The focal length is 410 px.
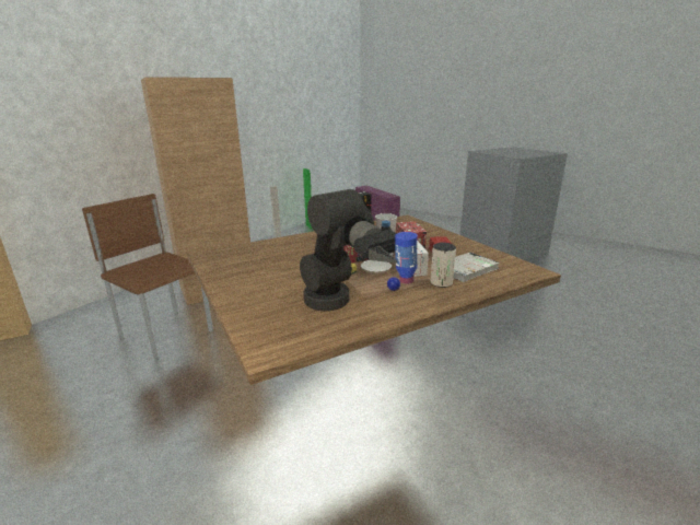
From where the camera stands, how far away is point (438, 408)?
1.962 m

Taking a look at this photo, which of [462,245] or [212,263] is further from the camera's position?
[462,245]

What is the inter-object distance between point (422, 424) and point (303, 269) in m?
1.158

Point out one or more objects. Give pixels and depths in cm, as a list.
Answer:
- can (443, 265): 117.5 cm
- book (473, 266): 130.0 cm
- bottle (406, 256): 80.8 cm

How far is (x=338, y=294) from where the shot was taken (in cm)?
109.5

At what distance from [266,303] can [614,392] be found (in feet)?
6.248

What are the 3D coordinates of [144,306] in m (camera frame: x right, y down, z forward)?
(-1.115, 0.241, 2.205)

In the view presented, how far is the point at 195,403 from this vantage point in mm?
2015

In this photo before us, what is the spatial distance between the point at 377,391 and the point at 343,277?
3.873 feet

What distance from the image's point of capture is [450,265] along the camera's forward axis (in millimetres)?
1177

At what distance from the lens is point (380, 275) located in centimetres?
129.5

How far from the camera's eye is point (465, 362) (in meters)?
2.295

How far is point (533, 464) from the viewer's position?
1.662m

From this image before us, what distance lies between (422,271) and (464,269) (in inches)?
5.12

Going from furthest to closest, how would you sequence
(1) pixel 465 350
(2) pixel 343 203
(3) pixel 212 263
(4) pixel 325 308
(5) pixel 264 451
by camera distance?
(1) pixel 465 350, (5) pixel 264 451, (3) pixel 212 263, (4) pixel 325 308, (2) pixel 343 203

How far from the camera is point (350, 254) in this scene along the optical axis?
137.4 cm

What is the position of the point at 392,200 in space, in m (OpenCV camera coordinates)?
(0.301, -0.441, 2.897)

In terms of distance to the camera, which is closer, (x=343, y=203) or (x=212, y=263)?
(x=343, y=203)
